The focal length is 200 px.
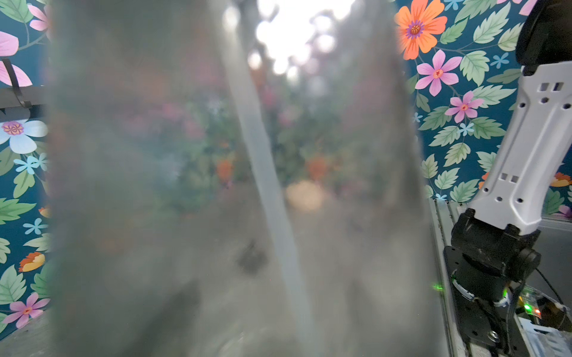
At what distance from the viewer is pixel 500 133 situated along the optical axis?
477 mm

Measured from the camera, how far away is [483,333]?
0.303 metres

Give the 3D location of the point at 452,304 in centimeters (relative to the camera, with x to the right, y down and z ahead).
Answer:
(31.4, 20.9, 35.4)

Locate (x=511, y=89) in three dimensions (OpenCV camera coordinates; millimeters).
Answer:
(522, -188, 441)

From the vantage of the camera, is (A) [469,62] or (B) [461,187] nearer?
(A) [469,62]

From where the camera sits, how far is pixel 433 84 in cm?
50.3

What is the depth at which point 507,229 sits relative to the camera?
0.850 feet

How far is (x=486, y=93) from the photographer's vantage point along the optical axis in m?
0.462

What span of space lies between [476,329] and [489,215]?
17.9 cm

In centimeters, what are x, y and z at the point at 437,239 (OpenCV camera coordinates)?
(38.7, 13.4, 47.8)

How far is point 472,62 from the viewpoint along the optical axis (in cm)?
45.4

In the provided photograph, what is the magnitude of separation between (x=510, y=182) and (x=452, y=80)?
35.1cm

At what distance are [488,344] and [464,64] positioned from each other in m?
0.523

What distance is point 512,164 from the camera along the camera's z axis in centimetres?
25.0

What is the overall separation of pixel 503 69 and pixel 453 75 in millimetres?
83

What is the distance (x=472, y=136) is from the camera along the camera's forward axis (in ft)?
1.658

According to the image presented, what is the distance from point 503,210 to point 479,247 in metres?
0.061

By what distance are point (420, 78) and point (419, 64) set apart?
3.1 cm

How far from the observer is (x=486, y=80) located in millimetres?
454
